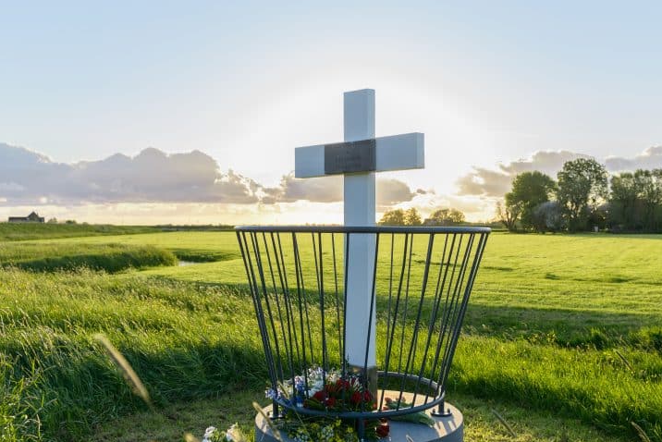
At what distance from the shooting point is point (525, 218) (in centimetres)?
4509

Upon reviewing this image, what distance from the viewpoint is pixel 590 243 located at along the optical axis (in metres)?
29.4

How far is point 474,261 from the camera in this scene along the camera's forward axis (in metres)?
3.73

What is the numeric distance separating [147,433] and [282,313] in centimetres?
456

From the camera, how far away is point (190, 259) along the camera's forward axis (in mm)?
26053

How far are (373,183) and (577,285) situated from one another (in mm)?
12244

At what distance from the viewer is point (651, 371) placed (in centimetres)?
584

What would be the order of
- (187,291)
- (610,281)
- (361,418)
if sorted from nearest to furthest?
(361,418)
(187,291)
(610,281)

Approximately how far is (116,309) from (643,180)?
156 feet

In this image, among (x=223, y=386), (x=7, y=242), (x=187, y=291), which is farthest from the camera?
(x=7, y=242)

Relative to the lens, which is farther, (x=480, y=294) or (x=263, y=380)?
(x=480, y=294)

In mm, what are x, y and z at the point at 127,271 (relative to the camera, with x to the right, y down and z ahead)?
(-6838, 1687, 20705)

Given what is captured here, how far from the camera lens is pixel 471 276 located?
3.54 m

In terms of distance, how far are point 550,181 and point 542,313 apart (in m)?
37.8

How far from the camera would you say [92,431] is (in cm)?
449

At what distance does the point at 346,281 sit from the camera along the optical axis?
406 centimetres

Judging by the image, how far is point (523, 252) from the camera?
2362cm

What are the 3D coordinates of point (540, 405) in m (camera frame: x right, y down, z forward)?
(1.67, 1.47, 4.71)

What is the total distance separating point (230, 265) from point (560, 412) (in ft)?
51.4

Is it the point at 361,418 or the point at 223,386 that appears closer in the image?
the point at 361,418

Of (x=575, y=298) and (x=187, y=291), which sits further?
(x=575, y=298)

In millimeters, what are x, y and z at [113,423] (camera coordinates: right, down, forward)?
(-1615, 1511, 4633)

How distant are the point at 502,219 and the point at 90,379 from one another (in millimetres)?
43144
